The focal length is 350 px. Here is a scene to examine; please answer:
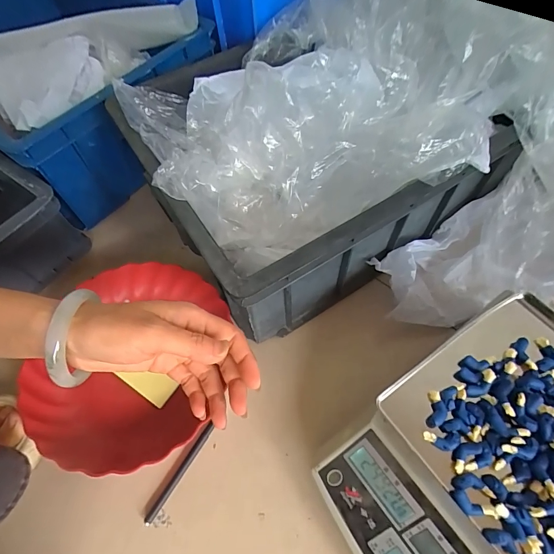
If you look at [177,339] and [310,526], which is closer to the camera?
[177,339]

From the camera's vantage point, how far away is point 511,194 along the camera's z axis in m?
0.433

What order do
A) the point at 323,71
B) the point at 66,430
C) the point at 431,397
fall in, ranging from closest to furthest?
the point at 431,397
the point at 66,430
the point at 323,71

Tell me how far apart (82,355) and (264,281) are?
147 millimetres

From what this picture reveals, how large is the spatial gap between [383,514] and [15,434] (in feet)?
1.268

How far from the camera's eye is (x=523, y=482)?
27.0 cm

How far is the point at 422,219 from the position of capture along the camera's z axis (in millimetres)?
461

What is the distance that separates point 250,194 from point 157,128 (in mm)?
138

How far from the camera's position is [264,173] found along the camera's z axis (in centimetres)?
47.6

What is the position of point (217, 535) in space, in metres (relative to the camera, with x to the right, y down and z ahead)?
(-0.061, 0.265, 0.356)

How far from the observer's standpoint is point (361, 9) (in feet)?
1.448

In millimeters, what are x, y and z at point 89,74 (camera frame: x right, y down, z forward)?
(-306, -330, 564)

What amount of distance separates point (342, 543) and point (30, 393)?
1.261 ft

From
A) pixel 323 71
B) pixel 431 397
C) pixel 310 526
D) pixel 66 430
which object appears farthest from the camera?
pixel 323 71

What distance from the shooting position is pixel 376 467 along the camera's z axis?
0.321m

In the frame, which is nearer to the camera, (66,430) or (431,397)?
(431,397)

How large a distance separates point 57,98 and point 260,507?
0.574 metres

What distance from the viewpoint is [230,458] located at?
15.42 inches

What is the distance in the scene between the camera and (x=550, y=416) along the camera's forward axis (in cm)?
28.1

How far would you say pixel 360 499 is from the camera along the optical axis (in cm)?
32.0

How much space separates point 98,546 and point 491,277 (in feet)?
1.836

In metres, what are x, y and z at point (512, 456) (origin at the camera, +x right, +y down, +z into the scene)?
(0.186, 0.142, 0.274)

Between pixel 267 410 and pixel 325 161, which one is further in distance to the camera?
pixel 267 410
